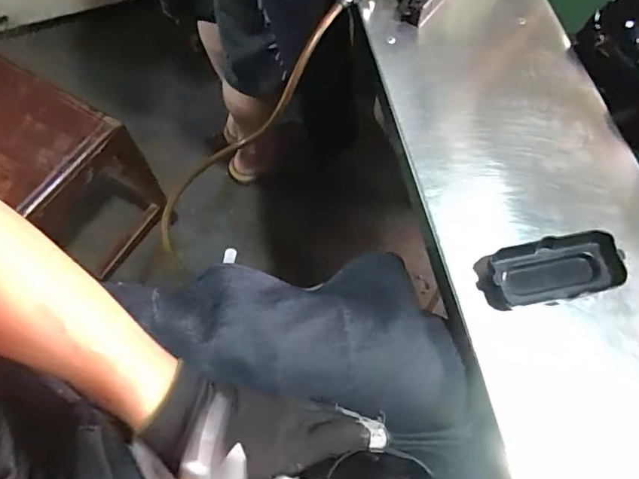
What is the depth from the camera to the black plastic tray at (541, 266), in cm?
44.5
